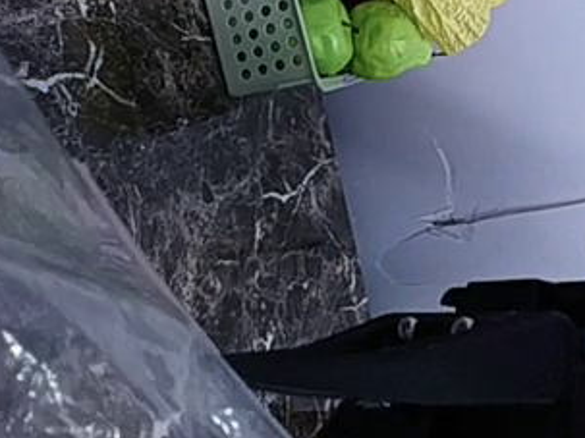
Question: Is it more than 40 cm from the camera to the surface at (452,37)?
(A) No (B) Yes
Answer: B

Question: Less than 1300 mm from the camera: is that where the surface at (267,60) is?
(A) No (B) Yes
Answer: B

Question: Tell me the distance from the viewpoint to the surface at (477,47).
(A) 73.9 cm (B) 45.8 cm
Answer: A

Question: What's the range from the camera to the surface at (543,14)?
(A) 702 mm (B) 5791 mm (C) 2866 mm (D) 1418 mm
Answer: A

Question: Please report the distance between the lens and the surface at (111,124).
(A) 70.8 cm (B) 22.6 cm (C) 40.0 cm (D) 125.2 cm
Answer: C

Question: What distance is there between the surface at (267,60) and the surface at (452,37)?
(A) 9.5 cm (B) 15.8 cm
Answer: B

